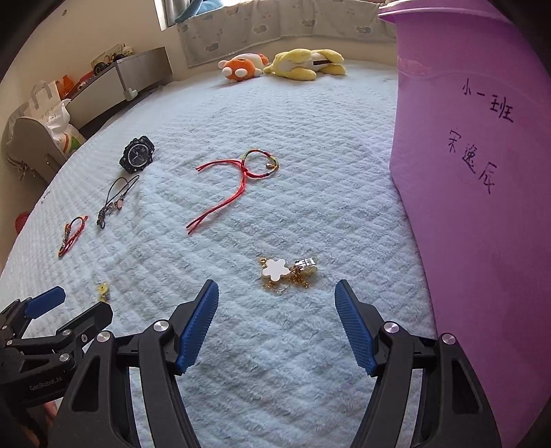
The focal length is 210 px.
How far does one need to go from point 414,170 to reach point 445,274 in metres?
0.088

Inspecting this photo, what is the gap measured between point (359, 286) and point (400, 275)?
0.036m

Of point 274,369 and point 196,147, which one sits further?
point 196,147

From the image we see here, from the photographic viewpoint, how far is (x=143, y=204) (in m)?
0.215

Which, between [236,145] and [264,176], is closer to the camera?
[264,176]

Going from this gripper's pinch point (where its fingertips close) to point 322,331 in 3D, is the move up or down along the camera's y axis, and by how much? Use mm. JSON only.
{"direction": "down", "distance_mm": 26}

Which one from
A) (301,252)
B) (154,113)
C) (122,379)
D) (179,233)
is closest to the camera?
(122,379)

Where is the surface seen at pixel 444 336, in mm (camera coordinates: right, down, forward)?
(71, 43, 61)

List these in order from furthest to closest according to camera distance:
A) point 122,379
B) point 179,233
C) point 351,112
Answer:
1. point 351,112
2. point 179,233
3. point 122,379

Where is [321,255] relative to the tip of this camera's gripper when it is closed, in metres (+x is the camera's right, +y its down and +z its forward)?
(0.033, -0.021, 0.031)

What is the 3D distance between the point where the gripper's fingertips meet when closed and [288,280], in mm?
23

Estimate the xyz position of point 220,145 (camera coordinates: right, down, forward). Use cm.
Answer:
(-8.1, -13.1, 28.0)

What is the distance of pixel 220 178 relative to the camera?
22.9 cm

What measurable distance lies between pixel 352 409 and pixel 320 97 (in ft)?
1.611

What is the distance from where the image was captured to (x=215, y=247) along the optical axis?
17.3 centimetres

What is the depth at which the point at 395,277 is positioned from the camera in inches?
5.53

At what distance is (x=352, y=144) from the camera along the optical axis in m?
0.248

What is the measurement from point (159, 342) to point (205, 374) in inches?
2.75

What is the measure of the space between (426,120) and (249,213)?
0.167m

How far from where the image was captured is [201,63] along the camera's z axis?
0.811 meters

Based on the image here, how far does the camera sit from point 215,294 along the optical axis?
0.369ft

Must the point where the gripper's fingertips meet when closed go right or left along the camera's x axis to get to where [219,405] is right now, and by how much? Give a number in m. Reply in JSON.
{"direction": "left", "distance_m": 0.038}

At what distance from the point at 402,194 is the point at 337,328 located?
5.59 inches

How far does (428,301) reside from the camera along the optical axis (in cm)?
12.3

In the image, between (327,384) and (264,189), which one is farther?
(264,189)

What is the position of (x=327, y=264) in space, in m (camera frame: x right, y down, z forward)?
(0.038, 0.022, 0.155)

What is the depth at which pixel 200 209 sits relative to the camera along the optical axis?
0.661ft
